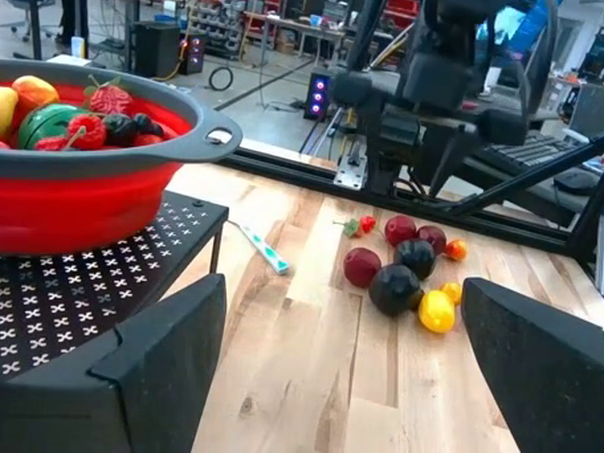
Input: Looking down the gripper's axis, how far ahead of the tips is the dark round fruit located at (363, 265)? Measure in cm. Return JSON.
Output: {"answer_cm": 29.5}
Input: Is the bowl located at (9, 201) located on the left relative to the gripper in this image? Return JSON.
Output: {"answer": true}
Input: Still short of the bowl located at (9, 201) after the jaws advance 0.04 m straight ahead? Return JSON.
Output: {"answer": true}
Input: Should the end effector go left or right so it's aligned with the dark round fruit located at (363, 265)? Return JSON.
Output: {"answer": "right"}
